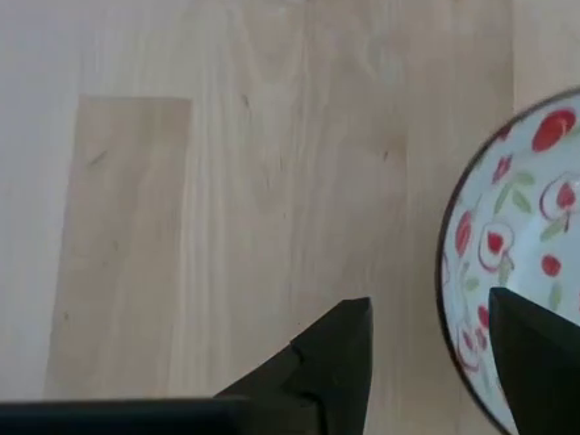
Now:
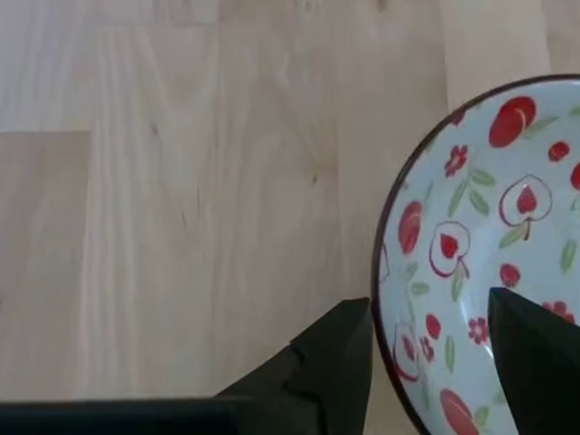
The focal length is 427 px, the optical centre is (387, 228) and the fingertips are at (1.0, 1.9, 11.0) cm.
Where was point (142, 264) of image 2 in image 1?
[231, 223]
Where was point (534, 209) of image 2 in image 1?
[573, 203]
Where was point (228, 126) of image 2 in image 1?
[310, 101]
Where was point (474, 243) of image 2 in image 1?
[517, 238]
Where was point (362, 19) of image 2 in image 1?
[439, 7]
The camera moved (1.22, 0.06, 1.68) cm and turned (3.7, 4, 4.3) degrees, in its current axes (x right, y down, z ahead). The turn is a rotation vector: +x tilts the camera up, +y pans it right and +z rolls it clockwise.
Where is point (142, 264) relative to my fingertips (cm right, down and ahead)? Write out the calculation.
Same point in image 1: (231, 223)
Lens distortion: small
Corrected for the turn = (231, 223) rotated by (-3.7, -4, -4.3) degrees = (197, 264)
Shift in x = 197 − 142 = 55 px
Pixels from centre = 197 − 387 = -190 px
Depth = (focal length × move right − pixels from centre × move ahead) ÷ shift = (427 × 1.22 − (-190) × 1.68) ÷ 55 = (520.94 − (-319.2)) ÷ 55 = 840.14 ÷ 55 = 15.3 cm
Right of the camera = (x − centre x) × depth ÷ focal length = (142 − 387) × 15.3 ÷ 427 = -8.8 cm
Down from the camera = (y − centre y) × depth ÷ focal length = (264 − 228) × 15.3 ÷ 427 = 1.3 cm
Offset = (right, down, depth) − fingertips = (-8.8, 1.3, 15.3) − (1.0, 1.9, 11.0) = (-9.8, -0.6, 4.3) cm
Between the fingers? no
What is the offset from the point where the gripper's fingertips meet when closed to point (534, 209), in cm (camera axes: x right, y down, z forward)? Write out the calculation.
Same point in image 1: (573, 203)
Lens distortion: too large to triangulate
Estimated depth ≈ 14.2 cm
Right of the camera = (x − centre x) × depth ÷ focal length = (534 − 387) × 14.2 ÷ 427 = 4.9 cm
Down from the camera = (y − centre y) × depth ÷ focal length = (209 − 228) × 14.2 ÷ 427 = -0.6 cm
Offset = (right, down, depth) − fingertips = (4.9, -0.6, 14.2) − (1.0, 1.9, 11.0) = (3.9, -2.5, 3.2) cm
Between the fingers? no
